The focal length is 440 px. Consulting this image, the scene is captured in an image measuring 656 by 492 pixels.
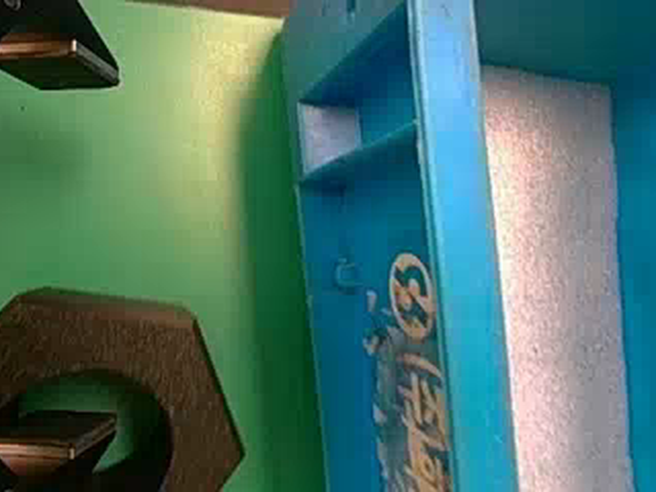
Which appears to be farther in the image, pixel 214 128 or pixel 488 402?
pixel 214 128

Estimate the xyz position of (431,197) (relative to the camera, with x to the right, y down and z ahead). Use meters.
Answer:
(0.026, -0.012, 0.113)

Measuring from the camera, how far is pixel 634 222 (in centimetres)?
27.0

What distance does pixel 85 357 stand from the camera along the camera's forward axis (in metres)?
0.13

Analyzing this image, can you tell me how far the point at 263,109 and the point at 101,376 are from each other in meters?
0.13

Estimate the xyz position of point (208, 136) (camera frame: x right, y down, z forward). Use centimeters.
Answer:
(-5.2, -4.7, 19.2)

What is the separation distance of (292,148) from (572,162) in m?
0.17

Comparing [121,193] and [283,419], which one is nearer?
[121,193]

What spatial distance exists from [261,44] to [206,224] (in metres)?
0.09

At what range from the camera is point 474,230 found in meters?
0.12

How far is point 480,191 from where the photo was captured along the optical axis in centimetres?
11.8

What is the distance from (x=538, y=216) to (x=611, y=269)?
0.244 ft

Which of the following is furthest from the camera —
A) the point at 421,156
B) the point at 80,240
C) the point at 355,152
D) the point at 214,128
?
the point at 214,128

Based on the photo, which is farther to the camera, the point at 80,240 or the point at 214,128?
the point at 214,128

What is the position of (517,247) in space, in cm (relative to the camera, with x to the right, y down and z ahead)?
(10.4, 0.1, 24.1)

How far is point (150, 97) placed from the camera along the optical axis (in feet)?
0.60

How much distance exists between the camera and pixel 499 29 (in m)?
0.20

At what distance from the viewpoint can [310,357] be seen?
0.678 ft

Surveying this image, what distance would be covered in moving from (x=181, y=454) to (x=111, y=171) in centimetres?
11.1

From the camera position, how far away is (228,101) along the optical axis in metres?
0.20

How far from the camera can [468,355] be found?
0.378 feet

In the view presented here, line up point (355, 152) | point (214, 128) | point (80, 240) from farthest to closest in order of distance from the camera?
point (214, 128) > point (80, 240) > point (355, 152)

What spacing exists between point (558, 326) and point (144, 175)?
23.5 centimetres
